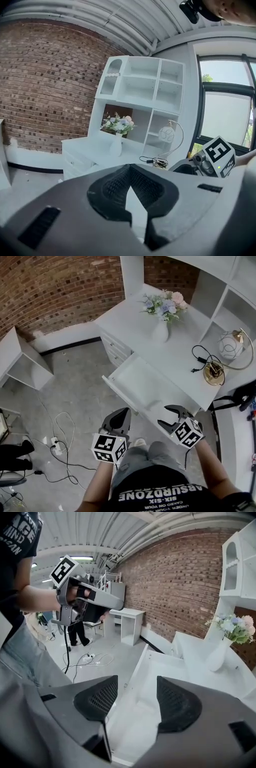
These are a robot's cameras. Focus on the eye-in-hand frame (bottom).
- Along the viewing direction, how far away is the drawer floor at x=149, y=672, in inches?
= 17.2
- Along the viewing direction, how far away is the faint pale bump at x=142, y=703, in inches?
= 11.2
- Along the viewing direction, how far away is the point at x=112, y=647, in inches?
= 65.2
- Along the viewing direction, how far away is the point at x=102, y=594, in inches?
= 5.4
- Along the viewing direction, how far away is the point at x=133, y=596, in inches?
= 81.7
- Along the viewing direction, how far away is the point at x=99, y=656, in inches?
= 54.2
